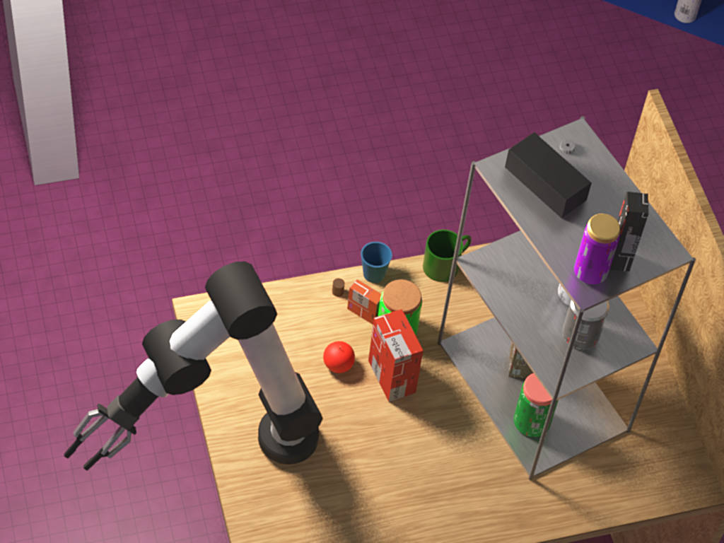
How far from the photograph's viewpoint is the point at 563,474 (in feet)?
12.38

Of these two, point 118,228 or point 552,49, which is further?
point 552,49

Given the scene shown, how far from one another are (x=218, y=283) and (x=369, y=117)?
2.10 meters

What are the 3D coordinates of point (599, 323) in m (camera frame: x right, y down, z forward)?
(0.455, 0.099, 3.498)

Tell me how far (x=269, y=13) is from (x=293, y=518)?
2195 millimetres

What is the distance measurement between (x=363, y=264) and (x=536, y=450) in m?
0.56

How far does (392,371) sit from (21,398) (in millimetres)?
1309

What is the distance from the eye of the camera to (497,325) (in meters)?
3.96

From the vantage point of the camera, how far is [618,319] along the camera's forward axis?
3.62 m

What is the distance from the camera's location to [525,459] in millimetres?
3780

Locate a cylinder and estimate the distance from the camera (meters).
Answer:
(338, 287), 3.958 meters

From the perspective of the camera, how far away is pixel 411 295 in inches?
151.22

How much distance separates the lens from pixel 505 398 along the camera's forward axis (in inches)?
151.93

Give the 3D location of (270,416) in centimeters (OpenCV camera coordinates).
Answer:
(-18.3, 28.8, 365.0)

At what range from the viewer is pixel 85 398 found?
15.332ft

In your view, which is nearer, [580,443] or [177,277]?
[580,443]

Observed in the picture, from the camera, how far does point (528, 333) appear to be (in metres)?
3.58
